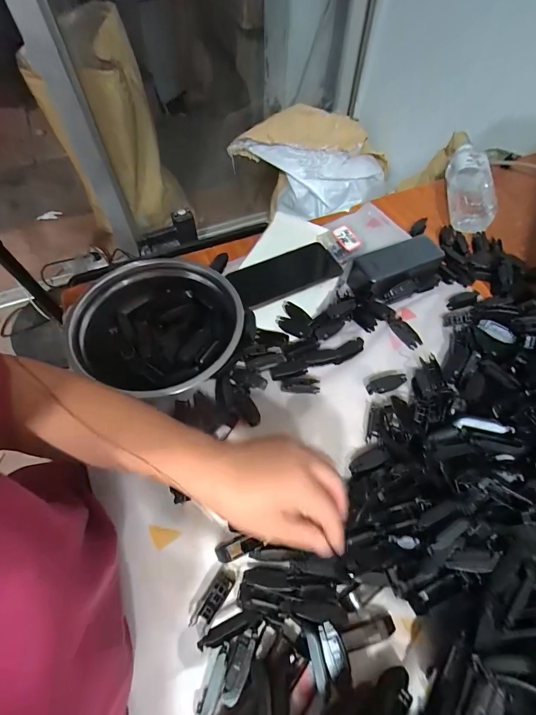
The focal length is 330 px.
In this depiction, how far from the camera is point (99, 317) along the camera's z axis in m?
0.413

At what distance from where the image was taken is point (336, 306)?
18.20 inches

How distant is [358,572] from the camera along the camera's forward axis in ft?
1.028

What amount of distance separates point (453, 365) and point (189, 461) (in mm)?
345

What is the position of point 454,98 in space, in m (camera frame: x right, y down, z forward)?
(0.648, -0.902, 1.152)

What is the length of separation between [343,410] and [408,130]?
133.1 cm

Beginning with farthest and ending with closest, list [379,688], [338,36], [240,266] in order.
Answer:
[338,36] → [240,266] → [379,688]

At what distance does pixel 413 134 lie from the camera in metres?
1.275

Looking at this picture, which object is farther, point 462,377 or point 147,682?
point 462,377

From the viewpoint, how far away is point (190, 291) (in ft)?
1.490

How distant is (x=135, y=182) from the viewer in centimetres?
110.7

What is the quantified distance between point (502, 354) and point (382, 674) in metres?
0.358

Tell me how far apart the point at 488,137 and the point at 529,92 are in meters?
0.589

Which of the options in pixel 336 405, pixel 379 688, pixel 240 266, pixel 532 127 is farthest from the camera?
pixel 532 127

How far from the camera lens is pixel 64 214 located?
4.645 feet

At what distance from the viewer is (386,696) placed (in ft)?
0.892

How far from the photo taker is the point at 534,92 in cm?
111.6

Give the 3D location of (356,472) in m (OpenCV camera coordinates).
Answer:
(0.097, 0.126, 0.364)

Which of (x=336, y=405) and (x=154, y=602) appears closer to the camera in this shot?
(x=154, y=602)

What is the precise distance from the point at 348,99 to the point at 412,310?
39.77 inches

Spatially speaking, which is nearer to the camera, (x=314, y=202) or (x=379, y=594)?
(x=379, y=594)

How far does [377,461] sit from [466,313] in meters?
0.255

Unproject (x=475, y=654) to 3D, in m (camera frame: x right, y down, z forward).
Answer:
(0.166, 0.238, 0.267)
